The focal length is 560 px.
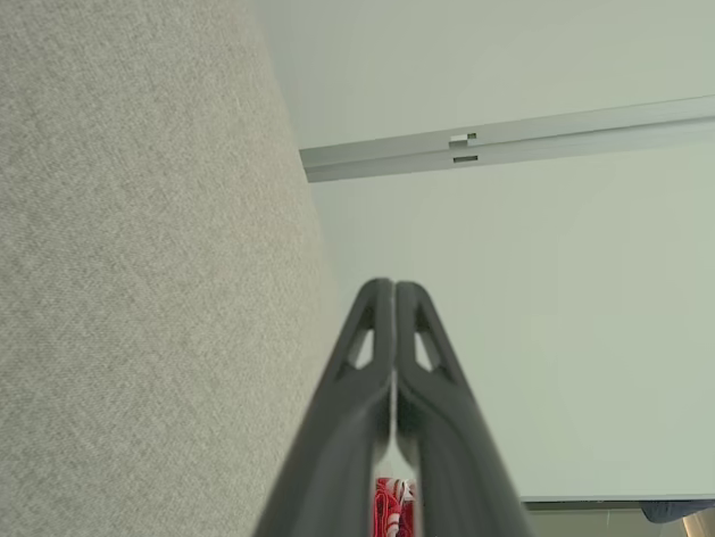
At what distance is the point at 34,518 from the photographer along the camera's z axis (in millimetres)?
150

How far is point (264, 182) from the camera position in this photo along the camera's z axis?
292mm

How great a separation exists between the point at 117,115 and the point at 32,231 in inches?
2.11

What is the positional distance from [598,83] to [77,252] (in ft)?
2.147

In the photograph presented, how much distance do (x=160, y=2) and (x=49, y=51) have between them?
2.70 inches

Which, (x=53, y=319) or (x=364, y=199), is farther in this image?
(x=364, y=199)

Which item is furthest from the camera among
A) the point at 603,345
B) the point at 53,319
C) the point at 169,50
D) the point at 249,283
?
the point at 603,345

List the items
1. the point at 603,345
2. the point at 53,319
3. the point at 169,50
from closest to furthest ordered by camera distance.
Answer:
the point at 53,319 < the point at 169,50 < the point at 603,345

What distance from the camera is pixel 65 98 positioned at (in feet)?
0.540

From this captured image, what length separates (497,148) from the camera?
737mm

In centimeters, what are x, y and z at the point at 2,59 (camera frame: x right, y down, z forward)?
(-9.3, -5.5, 14.4)

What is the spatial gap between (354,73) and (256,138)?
1.454 ft

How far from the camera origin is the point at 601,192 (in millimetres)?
749

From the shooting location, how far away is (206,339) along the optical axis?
0.230 m

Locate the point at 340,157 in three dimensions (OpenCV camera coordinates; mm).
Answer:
(-24, -155, 776)

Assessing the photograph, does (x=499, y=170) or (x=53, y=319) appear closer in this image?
(x=53, y=319)

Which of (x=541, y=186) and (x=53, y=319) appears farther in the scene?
(x=541, y=186)

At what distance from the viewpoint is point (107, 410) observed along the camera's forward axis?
176 mm

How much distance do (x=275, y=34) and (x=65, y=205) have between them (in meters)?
0.578

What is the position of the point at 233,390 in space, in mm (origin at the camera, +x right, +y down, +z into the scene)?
(-55, 54, 248)

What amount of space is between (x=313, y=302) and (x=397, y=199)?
1.580ft

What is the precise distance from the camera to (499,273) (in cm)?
86.6

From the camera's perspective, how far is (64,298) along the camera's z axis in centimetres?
16.2
